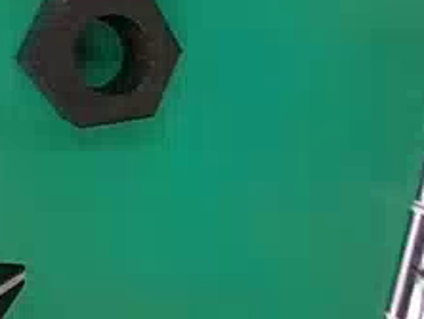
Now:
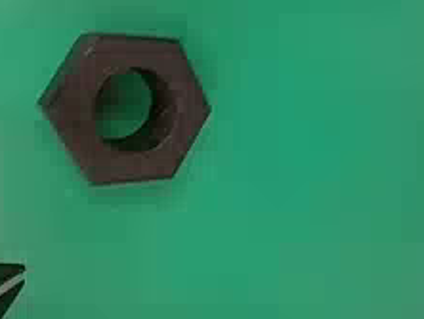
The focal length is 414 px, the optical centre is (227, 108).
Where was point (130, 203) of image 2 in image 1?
[113, 147]
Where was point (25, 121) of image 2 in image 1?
[4, 76]
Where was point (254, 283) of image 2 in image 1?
[232, 211]
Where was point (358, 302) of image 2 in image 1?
[322, 220]
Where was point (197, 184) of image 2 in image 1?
[172, 125]
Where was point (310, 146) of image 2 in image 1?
[270, 83]
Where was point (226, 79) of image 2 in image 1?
[189, 24]
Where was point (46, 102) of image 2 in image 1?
[25, 51]
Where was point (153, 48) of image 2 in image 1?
out of view
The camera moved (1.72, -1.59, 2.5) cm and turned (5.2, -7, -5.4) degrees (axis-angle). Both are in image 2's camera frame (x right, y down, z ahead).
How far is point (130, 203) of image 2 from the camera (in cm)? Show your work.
In image 1: (113, 147)
Lens distortion: small
With the camera's turn undone = (113, 147) rotated by (-5.2, 7, 5.4) degrees = (160, 175)
Disparity in x = 160 − 130 = 30 px
Pixels from centre = 160 − 227 = -67 px
Depth = (focal length × move right − pixels from centre × move ahead) / disparity = (414 × 1.72 − (-67) × 2.5) / 30 = (712.08 − (-167.5)) / 30 = 879.58 / 30 = 29.3 cm
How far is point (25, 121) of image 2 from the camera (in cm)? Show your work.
In image 1: (4, 76)
Lens distortion: small
With the camera's turn undone = (4, 76) rotated by (-5.2, 7, 5.4) degrees = (68, 97)
Disparity in x = 68 − 25 = 43 px
Pixels from centre = 68 − 227 = -159 px
Depth = (focal length × move right − pixels from centre × move ahead) / disparity = (414 × 1.72 − (-159) × 2.5) / 43 = (712.08 − (-397.5)) / 43 = 1109.58 / 43 = 25.8 cm
